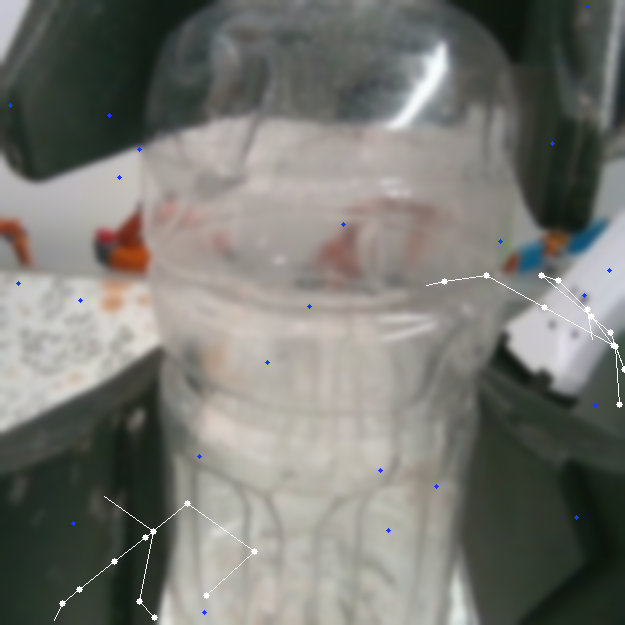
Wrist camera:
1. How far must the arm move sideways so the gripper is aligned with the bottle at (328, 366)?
Right: 2 millimeters
